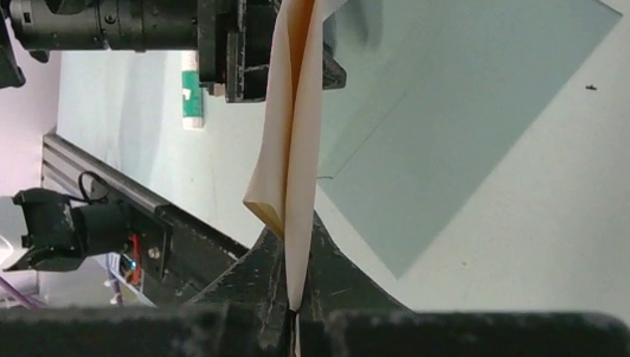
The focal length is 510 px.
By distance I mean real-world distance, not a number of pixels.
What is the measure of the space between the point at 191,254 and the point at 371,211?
0.806ft

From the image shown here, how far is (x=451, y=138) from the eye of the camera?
0.340m

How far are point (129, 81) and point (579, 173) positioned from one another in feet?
1.727

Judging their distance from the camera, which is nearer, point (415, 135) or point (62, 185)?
point (415, 135)

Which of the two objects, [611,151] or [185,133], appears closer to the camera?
[611,151]

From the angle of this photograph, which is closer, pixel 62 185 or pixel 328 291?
pixel 328 291

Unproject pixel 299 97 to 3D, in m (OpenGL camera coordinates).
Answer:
(-0.003, 0.017, -0.104)

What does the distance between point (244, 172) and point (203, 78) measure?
0.613 ft

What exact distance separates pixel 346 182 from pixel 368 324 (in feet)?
1.215

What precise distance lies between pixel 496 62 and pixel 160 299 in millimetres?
462

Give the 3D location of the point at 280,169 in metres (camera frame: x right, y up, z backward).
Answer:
(-0.007, 0.002, -0.103)

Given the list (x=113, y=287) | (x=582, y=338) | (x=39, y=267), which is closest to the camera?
(x=582, y=338)

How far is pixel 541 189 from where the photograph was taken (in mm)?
304

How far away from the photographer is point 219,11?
0.952 feet

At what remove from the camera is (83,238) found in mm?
581

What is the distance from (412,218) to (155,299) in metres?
0.374

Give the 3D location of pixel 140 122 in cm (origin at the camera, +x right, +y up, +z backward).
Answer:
(-21.6, 6.9, -61.8)

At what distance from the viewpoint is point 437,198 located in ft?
1.151

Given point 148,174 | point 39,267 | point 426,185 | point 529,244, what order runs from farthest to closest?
point 148,174
point 39,267
point 426,185
point 529,244

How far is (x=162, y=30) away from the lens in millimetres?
300

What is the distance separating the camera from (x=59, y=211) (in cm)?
55.8

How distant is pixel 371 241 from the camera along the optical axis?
39.2cm

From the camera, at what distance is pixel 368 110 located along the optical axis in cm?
38.4
